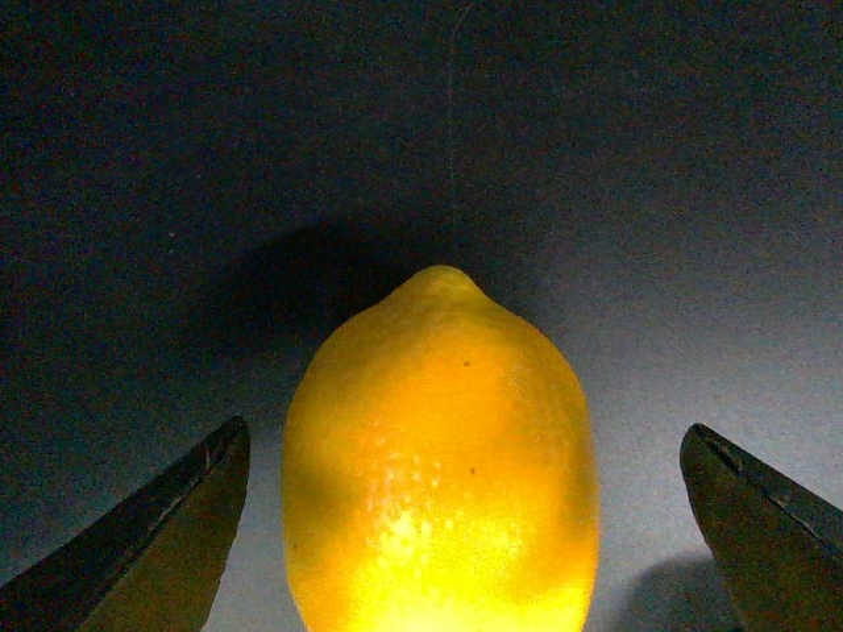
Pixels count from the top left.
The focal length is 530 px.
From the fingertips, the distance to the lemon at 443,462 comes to 21 mm.
